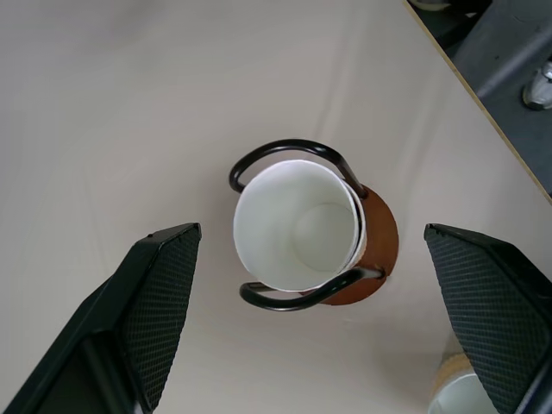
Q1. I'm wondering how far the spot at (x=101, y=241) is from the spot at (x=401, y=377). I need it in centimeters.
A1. 35.0 cm.

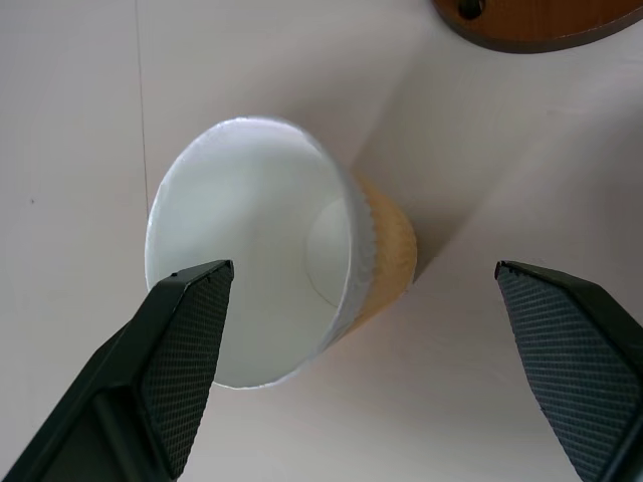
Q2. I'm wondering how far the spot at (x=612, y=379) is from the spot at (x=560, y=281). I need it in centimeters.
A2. 2.1 cm.

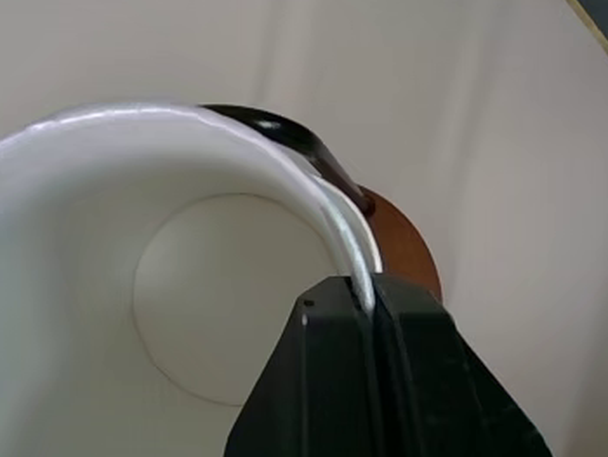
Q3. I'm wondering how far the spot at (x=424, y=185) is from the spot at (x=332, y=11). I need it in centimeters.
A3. 8.8 cm.

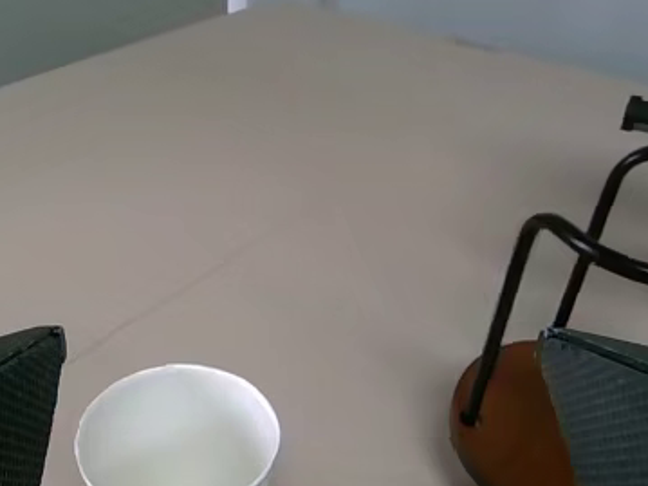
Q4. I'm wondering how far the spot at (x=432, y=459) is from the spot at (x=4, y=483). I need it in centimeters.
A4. 29.9 cm.

